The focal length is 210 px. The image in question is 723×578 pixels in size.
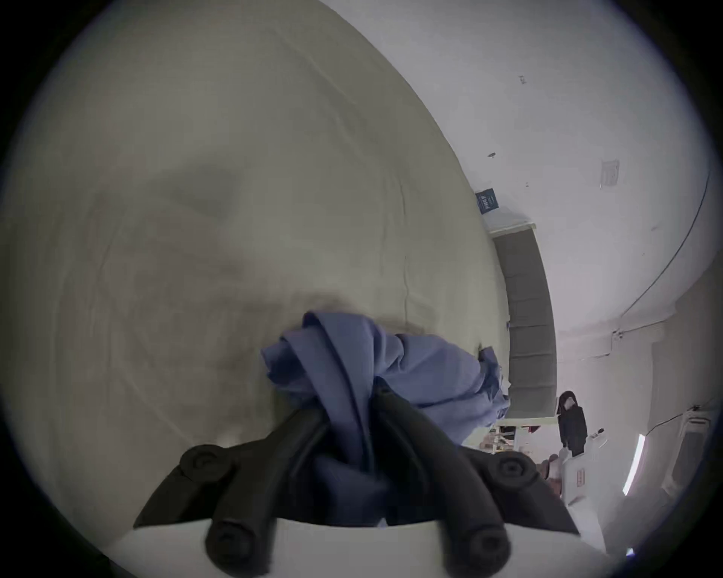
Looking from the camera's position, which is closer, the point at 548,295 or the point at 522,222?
the point at 548,295

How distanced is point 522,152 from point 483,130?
0.821 ft

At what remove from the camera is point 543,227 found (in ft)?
3.658

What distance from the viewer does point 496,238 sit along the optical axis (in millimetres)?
1207

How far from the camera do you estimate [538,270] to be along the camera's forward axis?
963mm

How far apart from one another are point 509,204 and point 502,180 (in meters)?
0.199

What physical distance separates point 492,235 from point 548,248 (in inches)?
25.89

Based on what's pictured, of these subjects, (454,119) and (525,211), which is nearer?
(454,119)

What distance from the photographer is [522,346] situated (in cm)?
88.3

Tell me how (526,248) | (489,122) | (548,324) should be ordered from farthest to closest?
(526,248) → (548,324) → (489,122)

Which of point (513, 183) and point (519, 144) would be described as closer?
point (519, 144)

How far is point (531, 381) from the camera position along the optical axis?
78.0 cm

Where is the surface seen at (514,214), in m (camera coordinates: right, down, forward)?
(0.991, -0.492, 1.101)

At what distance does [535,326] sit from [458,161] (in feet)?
3.071

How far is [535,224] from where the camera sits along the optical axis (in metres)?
1.076

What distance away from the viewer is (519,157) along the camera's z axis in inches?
29.39

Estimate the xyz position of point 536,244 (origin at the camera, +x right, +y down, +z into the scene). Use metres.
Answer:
(1.080, -0.287, 1.022)

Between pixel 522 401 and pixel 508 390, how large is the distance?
98 mm

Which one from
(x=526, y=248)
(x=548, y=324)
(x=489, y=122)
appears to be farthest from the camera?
(x=526, y=248)

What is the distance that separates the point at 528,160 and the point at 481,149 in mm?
281

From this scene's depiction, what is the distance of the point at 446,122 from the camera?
704 mm

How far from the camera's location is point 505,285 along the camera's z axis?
1.047 metres

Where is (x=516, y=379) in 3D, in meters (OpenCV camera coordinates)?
(0.774, 0.449, 0.834)
